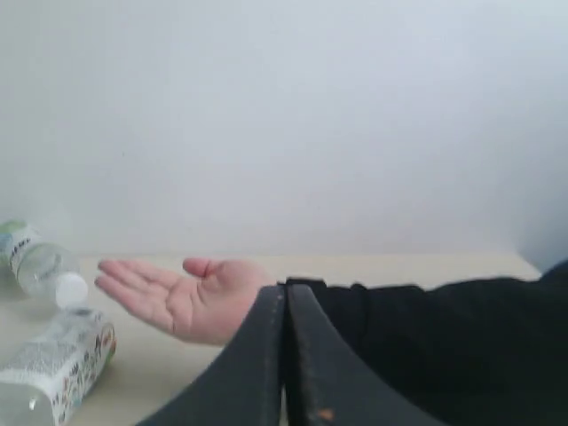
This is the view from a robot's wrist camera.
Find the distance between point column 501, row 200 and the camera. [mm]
707 millimeters
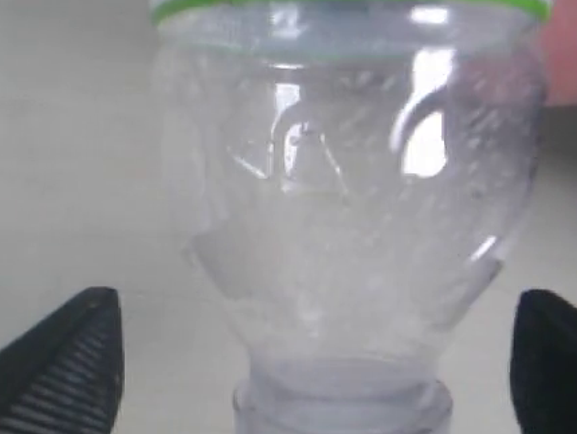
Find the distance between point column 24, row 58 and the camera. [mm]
228 millimeters
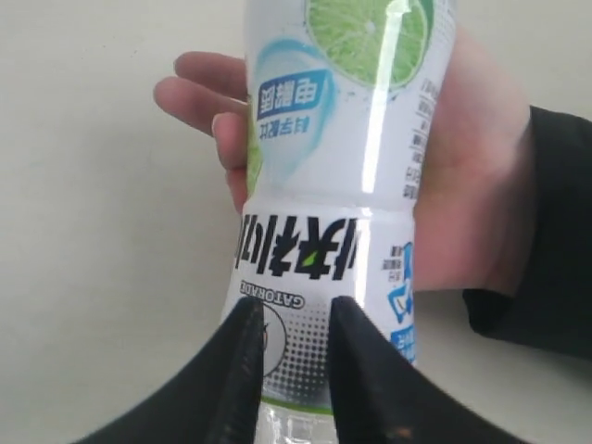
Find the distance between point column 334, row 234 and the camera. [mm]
114 millimeters
